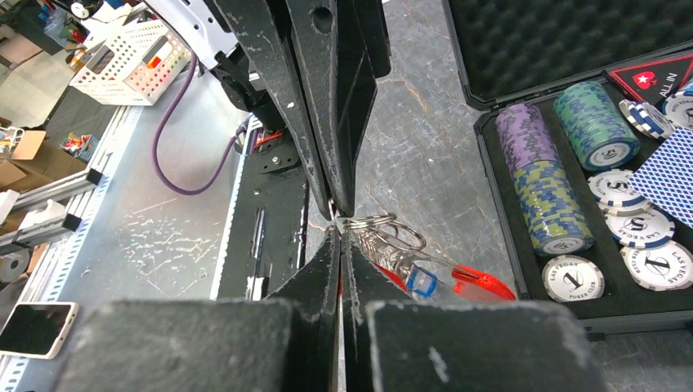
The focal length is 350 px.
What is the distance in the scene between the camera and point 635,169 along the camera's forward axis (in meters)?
0.275

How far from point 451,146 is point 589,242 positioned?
189 mm

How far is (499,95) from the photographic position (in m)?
0.356

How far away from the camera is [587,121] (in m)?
0.277

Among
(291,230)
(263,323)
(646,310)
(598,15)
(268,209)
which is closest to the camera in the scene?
(263,323)

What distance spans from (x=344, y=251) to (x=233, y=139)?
0.518 m

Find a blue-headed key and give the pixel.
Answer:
(421, 282)

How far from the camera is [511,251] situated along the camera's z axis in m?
0.270

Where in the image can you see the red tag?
[484,287]

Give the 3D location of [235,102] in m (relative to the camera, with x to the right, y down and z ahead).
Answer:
(-0.149, -0.129, 0.481)

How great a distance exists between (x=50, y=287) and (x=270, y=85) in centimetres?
70.1

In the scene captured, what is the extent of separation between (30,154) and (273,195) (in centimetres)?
272.0

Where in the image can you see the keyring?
(392,231)

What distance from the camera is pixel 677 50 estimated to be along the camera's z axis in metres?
0.296

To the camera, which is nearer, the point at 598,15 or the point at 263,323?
the point at 263,323

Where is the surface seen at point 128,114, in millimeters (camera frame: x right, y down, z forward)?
(-519, -198, 843)

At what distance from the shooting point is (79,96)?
3.749 meters

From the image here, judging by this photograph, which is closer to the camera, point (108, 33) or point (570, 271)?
point (570, 271)

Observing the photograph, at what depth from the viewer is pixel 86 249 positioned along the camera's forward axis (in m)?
0.621

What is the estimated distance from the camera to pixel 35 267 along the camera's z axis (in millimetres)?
668
